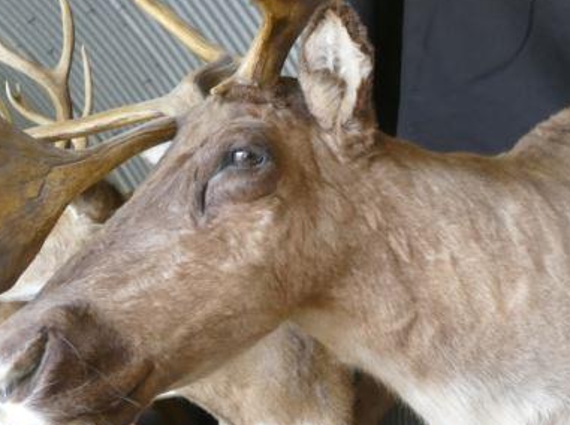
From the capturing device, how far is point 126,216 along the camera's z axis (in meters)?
1.62

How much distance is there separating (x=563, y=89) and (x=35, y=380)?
1189 millimetres

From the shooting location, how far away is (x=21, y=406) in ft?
4.59

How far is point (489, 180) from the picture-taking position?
1.72m

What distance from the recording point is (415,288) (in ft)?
5.33

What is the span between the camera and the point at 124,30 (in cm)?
555

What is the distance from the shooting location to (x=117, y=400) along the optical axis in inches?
57.0

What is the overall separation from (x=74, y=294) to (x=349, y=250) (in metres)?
0.41

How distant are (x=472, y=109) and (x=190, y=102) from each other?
24.0 inches

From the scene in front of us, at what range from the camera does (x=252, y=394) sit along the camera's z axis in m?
2.88

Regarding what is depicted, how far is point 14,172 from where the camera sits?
1.71 metres

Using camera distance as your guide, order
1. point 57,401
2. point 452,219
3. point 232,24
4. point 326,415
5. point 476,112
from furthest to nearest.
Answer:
point 232,24
point 326,415
point 476,112
point 452,219
point 57,401

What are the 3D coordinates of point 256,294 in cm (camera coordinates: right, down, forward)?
(-4, 12, 156)

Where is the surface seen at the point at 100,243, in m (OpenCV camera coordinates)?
(-0.27, 0.04, 1.58)

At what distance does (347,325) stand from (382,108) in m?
1.13

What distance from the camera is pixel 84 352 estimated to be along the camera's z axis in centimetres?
143

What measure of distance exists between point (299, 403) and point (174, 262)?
1403mm

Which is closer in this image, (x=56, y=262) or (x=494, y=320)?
(x=494, y=320)

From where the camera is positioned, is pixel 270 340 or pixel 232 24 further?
pixel 232 24

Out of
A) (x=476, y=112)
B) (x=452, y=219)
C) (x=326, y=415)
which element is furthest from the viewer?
(x=326, y=415)

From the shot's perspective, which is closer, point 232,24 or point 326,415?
point 326,415

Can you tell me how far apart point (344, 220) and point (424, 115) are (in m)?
0.81

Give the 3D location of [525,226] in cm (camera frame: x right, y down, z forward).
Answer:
(37, 2, 166)
